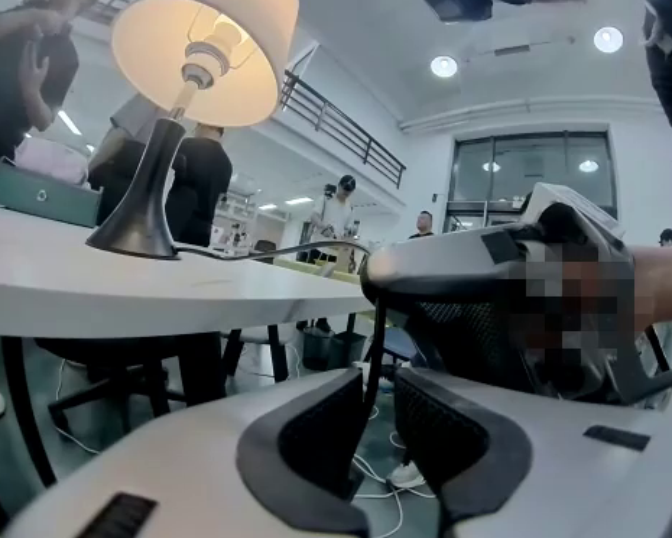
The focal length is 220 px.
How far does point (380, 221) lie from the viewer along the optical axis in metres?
5.438

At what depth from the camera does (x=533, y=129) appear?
286.3 centimetres

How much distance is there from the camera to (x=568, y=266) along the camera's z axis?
0.076 metres

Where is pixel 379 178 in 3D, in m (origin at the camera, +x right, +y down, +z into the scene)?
(0.852, -1.880, 4.269)

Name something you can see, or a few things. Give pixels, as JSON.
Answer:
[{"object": "thin black cord", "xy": [376, 344]}, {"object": "white tabletop", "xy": [64, 278]}, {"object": "teal box", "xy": [45, 195]}, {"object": "lamp", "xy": [192, 52]}]

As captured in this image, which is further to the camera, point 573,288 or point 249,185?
point 249,185

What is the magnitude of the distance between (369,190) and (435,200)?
5.023 ft

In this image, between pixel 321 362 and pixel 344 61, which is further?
pixel 344 61

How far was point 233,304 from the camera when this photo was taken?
0.102 metres

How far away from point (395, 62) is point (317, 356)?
5618 millimetres

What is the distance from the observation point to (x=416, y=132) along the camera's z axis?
4.769 metres

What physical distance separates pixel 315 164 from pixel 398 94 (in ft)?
10.222

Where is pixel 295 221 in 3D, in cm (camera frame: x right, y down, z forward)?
(-133.4, -151.6, 714.2)

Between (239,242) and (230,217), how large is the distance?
1.190ft

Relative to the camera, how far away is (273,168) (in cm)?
405.0

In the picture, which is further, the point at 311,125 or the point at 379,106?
the point at 379,106

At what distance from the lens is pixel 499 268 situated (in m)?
0.080

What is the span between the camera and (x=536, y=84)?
232.8 cm
